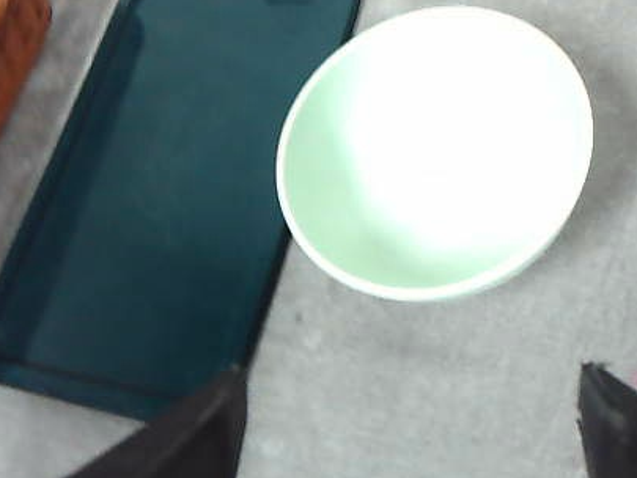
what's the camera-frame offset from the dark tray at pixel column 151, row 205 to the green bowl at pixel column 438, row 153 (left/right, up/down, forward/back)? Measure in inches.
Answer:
Right: 6.1 inches, then up: 1.0 inches, then back: 1.0 inches
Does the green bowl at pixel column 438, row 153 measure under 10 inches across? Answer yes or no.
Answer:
Yes
